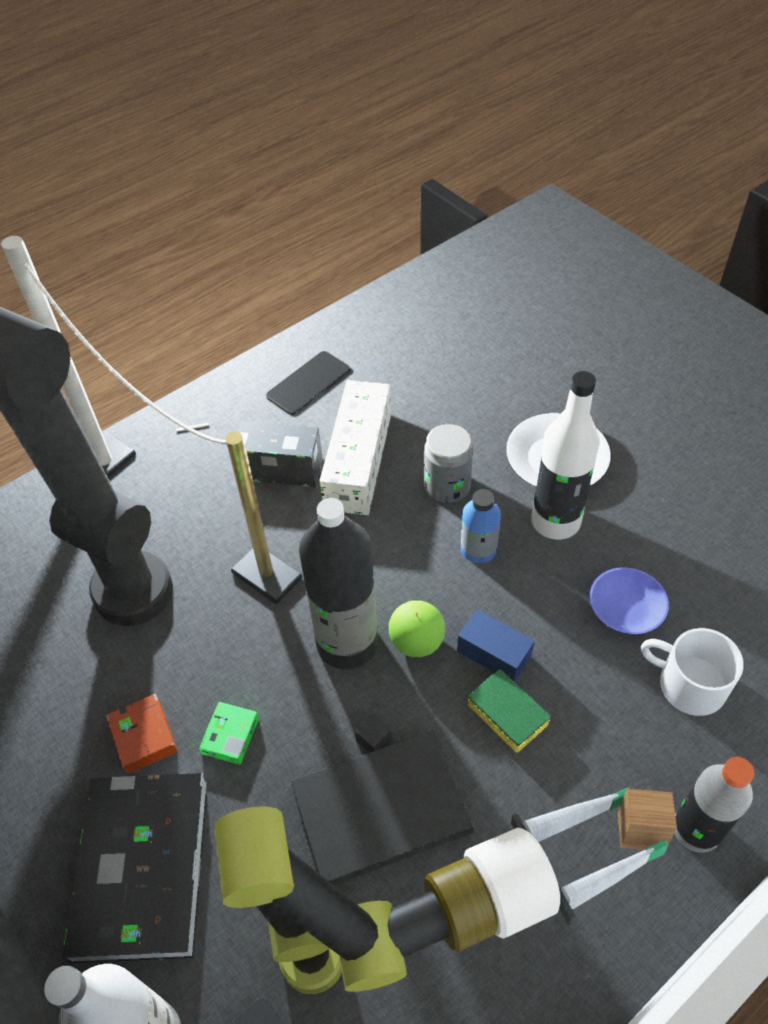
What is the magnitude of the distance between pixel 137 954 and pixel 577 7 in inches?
149.35

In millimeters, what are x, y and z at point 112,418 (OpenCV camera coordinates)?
(-710, -245, 2420)

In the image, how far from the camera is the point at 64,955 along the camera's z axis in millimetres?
1040

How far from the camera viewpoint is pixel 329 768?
1170mm

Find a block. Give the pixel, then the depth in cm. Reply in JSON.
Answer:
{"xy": [646, 818], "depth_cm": 88.7}

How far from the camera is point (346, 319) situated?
170.9 cm

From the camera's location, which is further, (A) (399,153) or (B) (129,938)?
(A) (399,153)

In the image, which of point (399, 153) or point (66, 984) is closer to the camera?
point (66, 984)

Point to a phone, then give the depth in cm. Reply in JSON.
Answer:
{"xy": [307, 382], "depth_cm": 160.3}

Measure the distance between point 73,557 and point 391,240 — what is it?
5.765ft

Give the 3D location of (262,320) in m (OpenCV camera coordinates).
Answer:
(-0.346, -0.545, 2.631)

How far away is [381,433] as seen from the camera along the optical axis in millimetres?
1473

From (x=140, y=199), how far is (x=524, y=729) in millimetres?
2427

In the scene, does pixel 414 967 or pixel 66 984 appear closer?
pixel 66 984

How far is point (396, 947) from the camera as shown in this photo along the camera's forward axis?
2.671ft

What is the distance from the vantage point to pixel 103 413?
2.43m

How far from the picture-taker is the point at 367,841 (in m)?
1.11

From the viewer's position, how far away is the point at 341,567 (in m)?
1.09

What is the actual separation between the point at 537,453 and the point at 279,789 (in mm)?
669
